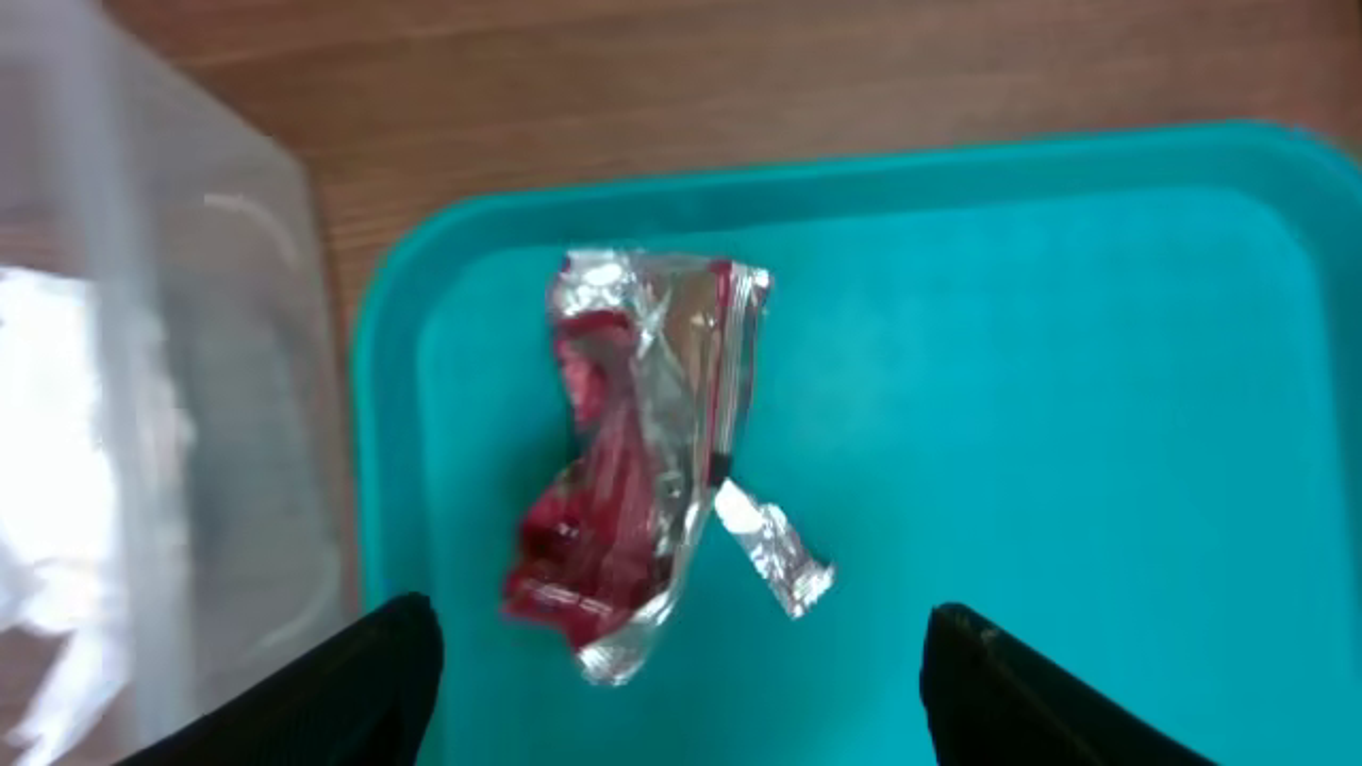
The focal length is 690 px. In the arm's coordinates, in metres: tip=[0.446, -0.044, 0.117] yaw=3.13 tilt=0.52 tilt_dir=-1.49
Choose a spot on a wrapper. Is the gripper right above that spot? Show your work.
Wrapper: at (639, 450)
Spot straight below the gripper: (696, 531)
Error right in the picture ≈ -0.015 m
Error up in the picture ≈ 0.022 m
Picture right, in the arm's axes = (cos(yaw), sin(yaw)) = (cos(3.13), sin(3.13)) = (-1.000, 0.012)
Picture up, in the arm's axes = (-sin(yaw), cos(yaw)) = (-0.012, -1.000)
Move = error right · picture right + error up · picture up = -0.015 · (-1.000, 0.012) + 0.022 · (-0.012, -1.000) = (0.015, -0.022) m
New position = tip + move = (0.446, -0.044) + (0.015, -0.022) = (0.461, -0.066) m
Distance to move = √(0.015² + (-0.022)²) = 0.027 m
Lined up (within 0.02 m)? 0.027 ≥ 0.02, so no
